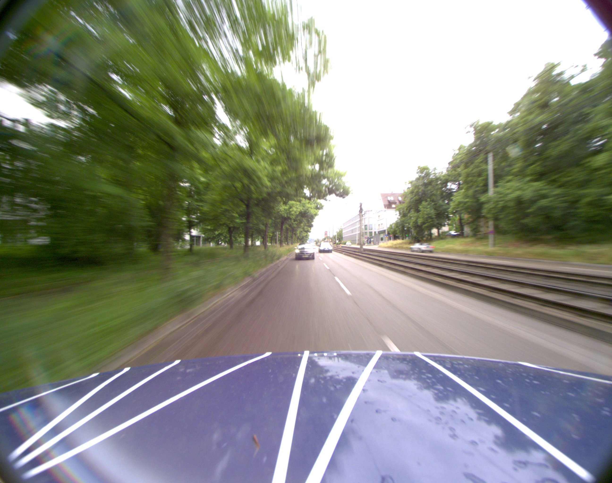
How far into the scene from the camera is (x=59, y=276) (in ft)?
27.2

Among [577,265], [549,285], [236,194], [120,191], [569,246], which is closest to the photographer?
[120,191]

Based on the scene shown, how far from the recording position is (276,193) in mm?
10170

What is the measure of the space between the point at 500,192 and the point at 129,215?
2959 cm

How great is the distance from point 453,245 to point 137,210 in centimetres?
3565

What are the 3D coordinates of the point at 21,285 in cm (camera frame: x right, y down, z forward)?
(-905, 130, 681)

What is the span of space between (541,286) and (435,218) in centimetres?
3368

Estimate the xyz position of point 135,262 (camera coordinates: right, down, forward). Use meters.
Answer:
(-9.33, 0.99, 11.70)

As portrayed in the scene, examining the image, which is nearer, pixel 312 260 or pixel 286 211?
pixel 312 260

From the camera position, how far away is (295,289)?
765 cm

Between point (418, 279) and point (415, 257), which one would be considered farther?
point (415, 257)

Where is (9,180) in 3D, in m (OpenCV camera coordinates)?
(-12.01, -2.56, 8.67)

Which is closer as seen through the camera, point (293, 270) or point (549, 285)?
point (549, 285)

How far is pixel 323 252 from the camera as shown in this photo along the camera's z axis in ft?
104

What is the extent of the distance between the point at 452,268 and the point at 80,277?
17.1 metres

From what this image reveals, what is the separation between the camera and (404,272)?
1111cm

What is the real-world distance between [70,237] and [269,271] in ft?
27.1

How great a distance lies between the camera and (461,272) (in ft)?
35.0

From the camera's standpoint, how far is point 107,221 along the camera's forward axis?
10.1 metres

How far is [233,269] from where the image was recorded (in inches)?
354

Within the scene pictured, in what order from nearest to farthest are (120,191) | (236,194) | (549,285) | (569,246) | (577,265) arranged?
(120,191)
(549,285)
(236,194)
(577,265)
(569,246)

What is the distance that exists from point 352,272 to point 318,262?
6.02m

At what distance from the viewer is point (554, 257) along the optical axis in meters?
16.0
